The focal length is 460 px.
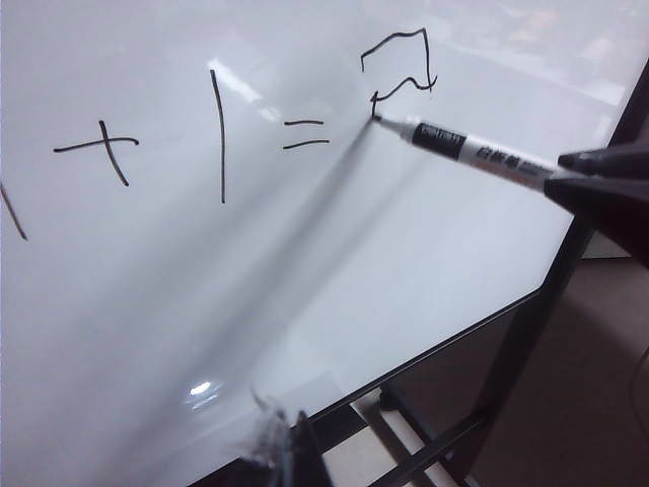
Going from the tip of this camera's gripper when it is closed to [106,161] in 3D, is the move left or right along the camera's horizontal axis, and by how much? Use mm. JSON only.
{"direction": "left", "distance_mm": 90}

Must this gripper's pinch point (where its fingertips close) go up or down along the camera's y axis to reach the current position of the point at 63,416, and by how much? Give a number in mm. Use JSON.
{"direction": "down", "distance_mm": 63}

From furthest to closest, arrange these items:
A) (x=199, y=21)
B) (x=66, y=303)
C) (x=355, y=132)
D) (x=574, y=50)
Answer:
(x=574, y=50), (x=355, y=132), (x=66, y=303), (x=199, y=21)

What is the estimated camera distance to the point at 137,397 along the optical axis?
0.30m

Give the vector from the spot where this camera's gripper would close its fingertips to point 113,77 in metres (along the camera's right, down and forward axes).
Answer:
(-0.079, -0.105, 0.090)

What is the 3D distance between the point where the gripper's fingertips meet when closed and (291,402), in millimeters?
339

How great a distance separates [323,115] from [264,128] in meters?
0.04

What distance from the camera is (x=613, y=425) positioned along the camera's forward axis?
1174 mm

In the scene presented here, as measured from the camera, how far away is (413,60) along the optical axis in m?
0.27

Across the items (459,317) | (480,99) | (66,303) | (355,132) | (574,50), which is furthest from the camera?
(459,317)

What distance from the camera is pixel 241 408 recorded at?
14.83 inches

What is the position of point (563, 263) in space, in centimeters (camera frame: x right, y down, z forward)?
(29.0, 2.3, 58.2)

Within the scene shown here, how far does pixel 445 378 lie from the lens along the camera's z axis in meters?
1.29

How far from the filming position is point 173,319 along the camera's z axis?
27.7 centimetres

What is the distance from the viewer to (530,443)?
1141 millimetres

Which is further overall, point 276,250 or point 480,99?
point 480,99

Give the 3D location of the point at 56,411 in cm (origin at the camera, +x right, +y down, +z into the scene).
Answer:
(-16.0, 9.6, 26.7)

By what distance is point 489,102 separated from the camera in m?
0.33

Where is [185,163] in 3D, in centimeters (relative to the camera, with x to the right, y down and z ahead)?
(-7.2, -3.9, 22.3)

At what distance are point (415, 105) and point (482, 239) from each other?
0.20 m

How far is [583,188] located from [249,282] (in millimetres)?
195

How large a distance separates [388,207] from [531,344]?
47.5 centimetres

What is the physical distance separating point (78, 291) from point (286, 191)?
0.12m

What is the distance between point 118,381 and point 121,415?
3.4 cm

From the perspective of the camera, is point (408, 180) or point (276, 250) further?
point (408, 180)

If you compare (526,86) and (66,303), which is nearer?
(66,303)

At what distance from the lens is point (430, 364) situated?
4.342ft
